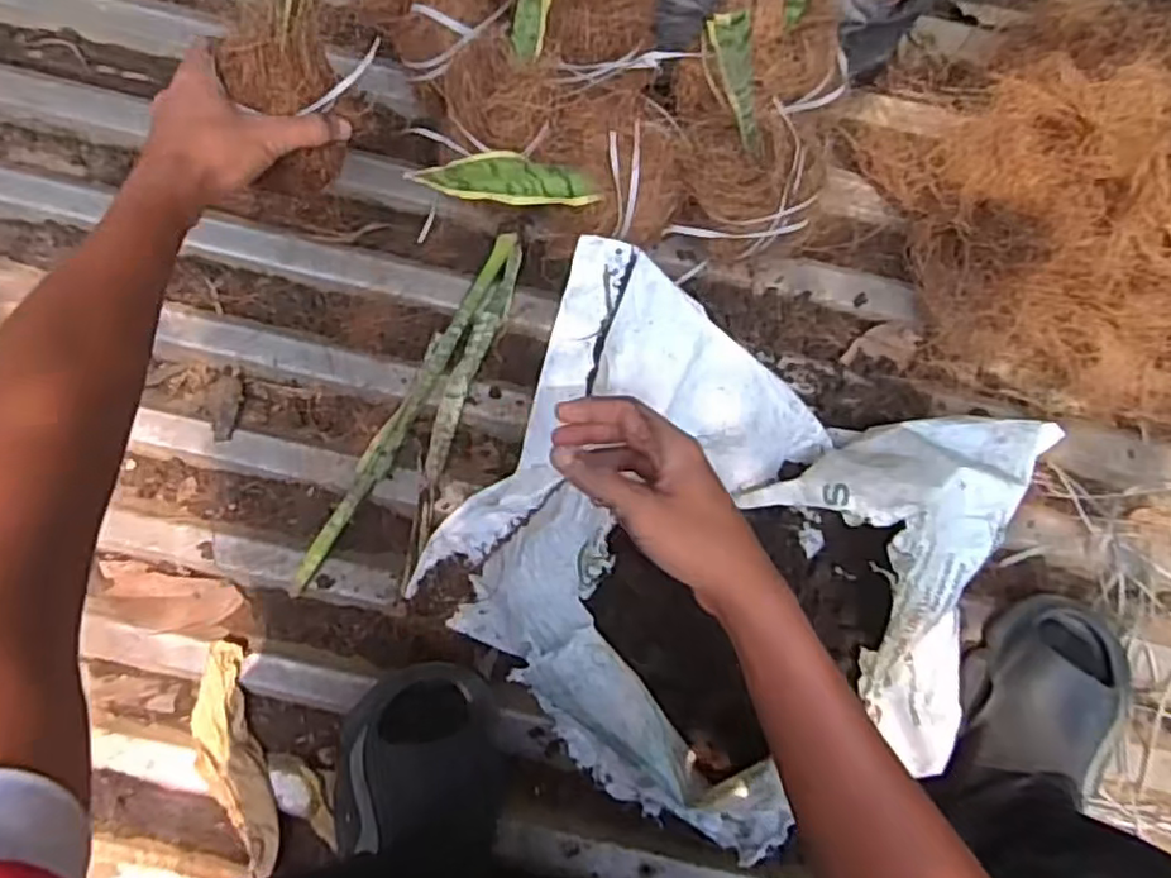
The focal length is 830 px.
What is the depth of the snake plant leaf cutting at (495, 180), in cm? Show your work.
Opposite edges: (413, 173), (599, 195)
True size ≈ 12.6 cm
Size in the image = √((599 - 413)² + (195 - 173)²) = 187 px
Distance = focal length · true size / size in the image = 830 · 12.6 / 187 = 55.9 cm
